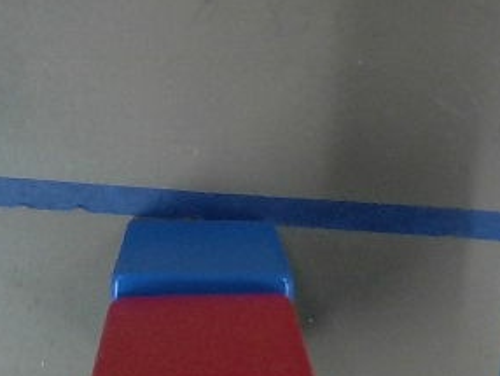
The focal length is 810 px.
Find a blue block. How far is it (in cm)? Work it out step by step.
Pixel: (170, 256)
Opposite edges: (118, 258), (285, 258)
Size in pixels = 285 - 118 = 167 px
Actual size ~ 4.8 cm
Distance from the camera = focal length * actual size / size in pixels = 810 * 4.8 / 167 = 23.3 cm
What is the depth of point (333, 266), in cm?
26.6
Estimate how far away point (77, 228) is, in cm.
26.5
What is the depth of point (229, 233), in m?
0.25
